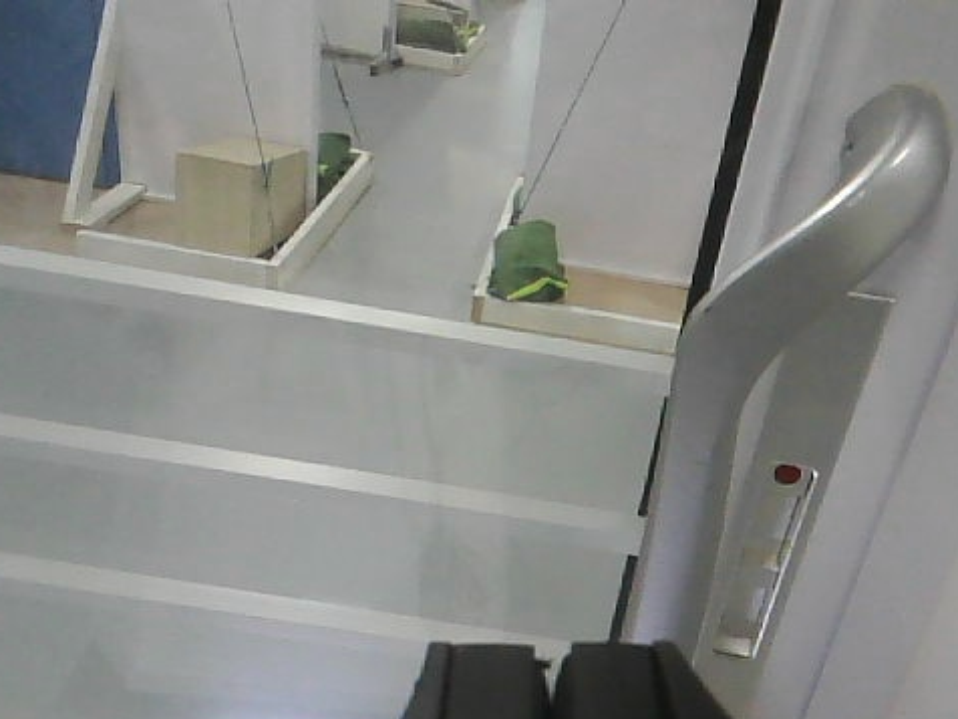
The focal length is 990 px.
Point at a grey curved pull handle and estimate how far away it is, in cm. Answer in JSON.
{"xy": [781, 291], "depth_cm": 26.6}
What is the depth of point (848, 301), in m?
0.308
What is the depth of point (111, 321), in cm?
34.4
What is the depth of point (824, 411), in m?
0.328
